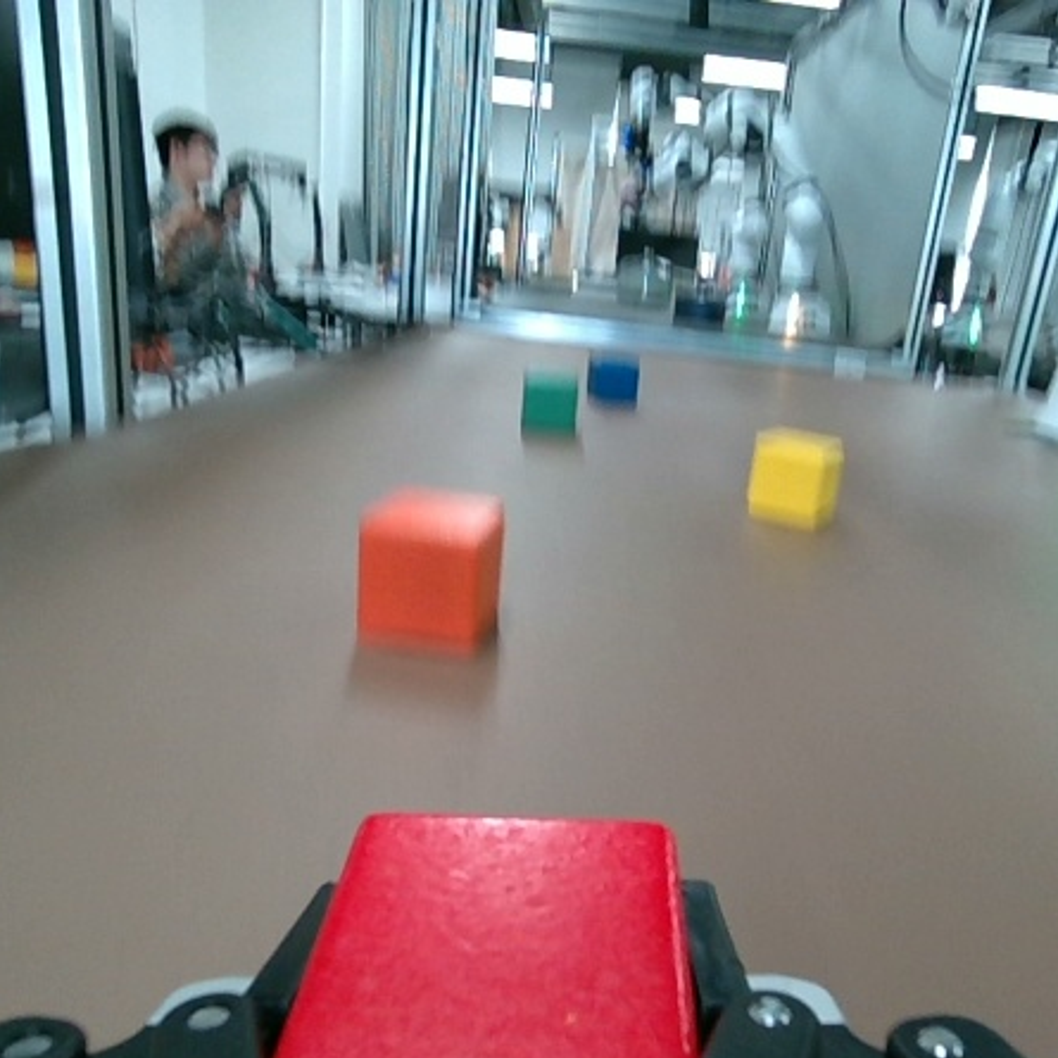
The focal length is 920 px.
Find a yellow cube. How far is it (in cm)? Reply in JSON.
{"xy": [797, 464], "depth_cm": 62.8}
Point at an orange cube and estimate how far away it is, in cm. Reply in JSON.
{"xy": [429, 552], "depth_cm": 35.7}
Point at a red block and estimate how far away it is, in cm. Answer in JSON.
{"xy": [498, 992], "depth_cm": 11.2}
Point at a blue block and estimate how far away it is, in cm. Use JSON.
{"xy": [614, 374], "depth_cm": 106.5}
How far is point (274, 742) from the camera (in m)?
0.293
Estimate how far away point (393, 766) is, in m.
0.287
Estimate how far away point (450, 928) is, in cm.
12.2
